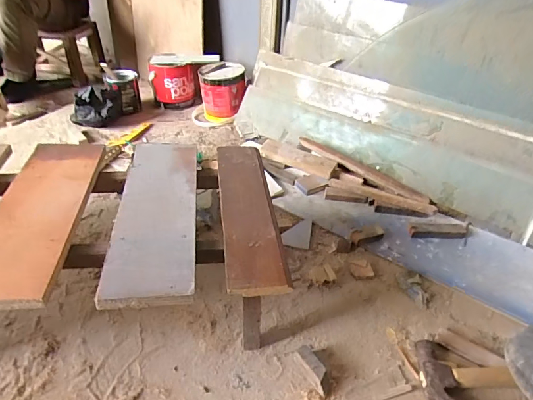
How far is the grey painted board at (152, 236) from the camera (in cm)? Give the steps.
Opposite edges: (148, 143), (145, 307)
Real size ≈ 24.4 cm
Size in pixels = √((148 - 145)² + (307 - 143)²) = 164 px
Focal length ≈ 380 px
Depth = focal length × real size / size in pixels = 380 × 24.4 / 164 = 56.5 cm
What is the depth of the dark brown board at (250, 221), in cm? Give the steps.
Opposite edges: (245, 146), (259, 295)
Real size ≈ 23.7 cm
Size in pixels = √((259 - 245)² + (295 - 146)²) = 150 px
Depth = focal length × real size / size in pixels = 380 × 23.7 / 150 = 60.0 cm
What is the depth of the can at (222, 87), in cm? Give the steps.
Opposite edges: (222, 61), (222, 119)
Real size ≈ 19.6 cm
Size in pixels = 119 - 61 = 58 px
Depth = focal length × real size / size in pixels = 380 × 19.6 / 58 = 128.4 cm
